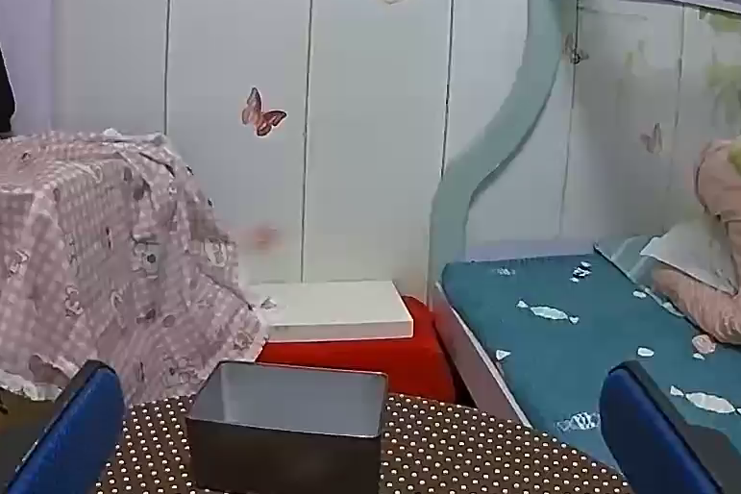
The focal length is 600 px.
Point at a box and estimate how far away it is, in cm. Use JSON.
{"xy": [278, 434], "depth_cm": 39.0}
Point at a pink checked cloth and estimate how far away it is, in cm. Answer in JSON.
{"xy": [37, 256], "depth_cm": 84.6}
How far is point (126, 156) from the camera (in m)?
1.24
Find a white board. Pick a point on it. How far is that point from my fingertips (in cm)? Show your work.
Where the fingertips would meet: at (365, 362), depth: about 12.9 cm
White board: at (380, 43), depth: about 162.6 cm
Ahead = object depth - fingertip depth = 162.6 - 12.9 = 149.7 cm
Right of the fingertips: about 5.3 cm
Down from the fingertips: about -47.1 cm
Distance = sqrt(ahead^2 + right^2 + down^2) = sqrt(149.7^2 + 5.3^2 + (-47.1)^2) = 157.0 cm
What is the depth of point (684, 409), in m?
0.95
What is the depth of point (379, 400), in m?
0.44
